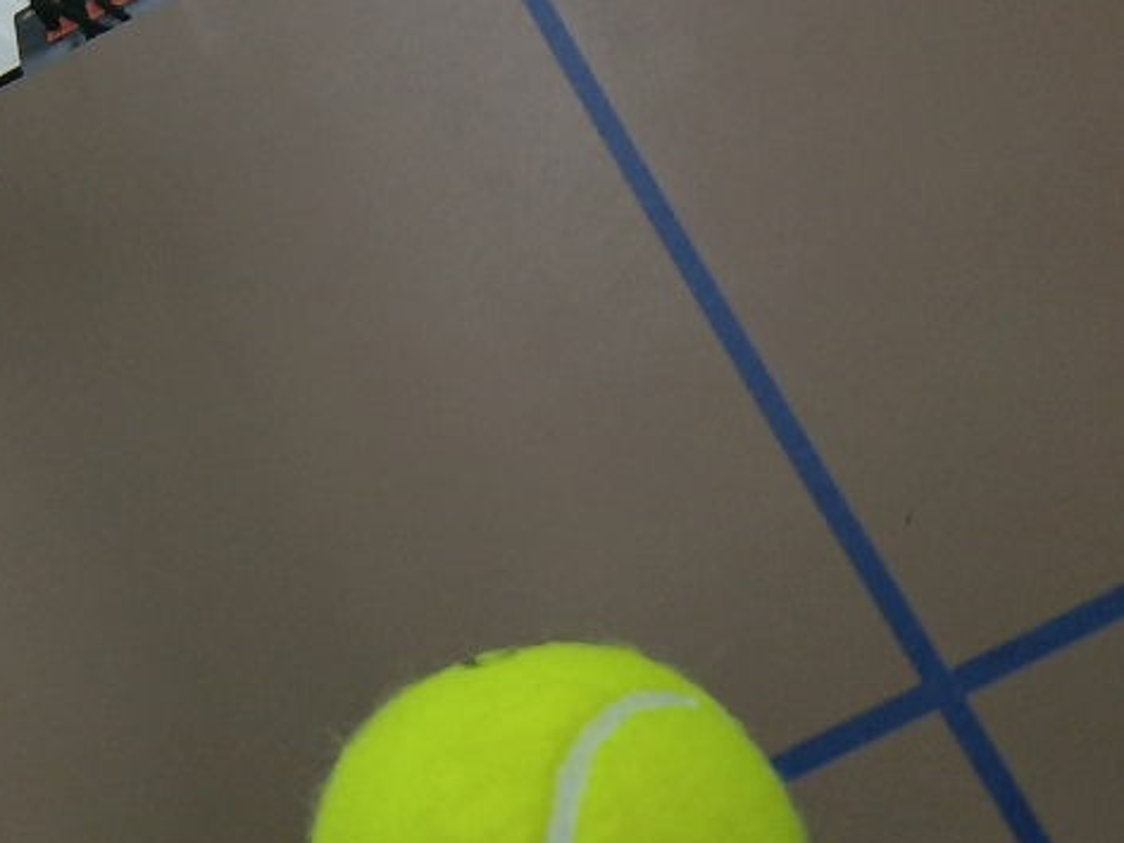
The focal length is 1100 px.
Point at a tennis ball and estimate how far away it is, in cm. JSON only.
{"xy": [551, 796], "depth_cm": 12.6}
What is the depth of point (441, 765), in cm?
13.3
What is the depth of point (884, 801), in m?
0.375
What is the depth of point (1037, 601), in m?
0.383
